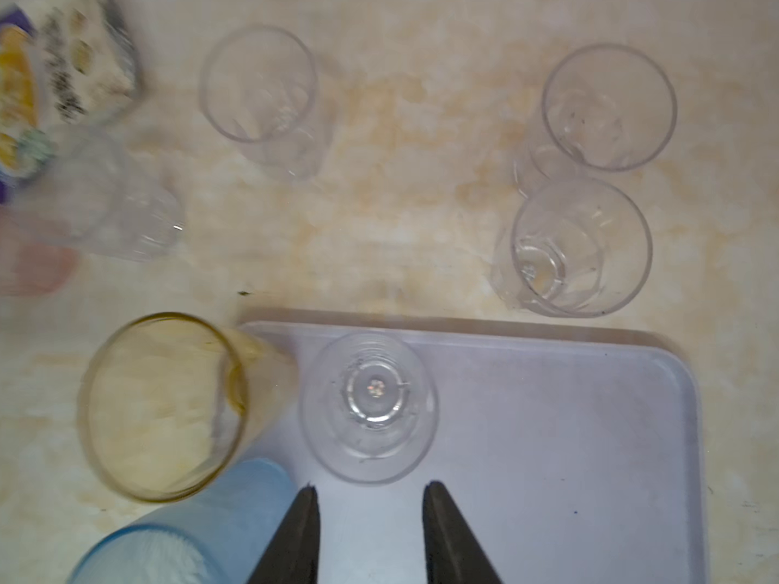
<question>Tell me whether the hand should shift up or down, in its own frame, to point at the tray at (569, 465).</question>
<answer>down</answer>
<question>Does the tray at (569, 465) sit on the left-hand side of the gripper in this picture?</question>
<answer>no</answer>
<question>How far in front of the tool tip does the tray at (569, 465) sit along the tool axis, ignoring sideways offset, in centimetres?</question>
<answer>13.6 cm</answer>
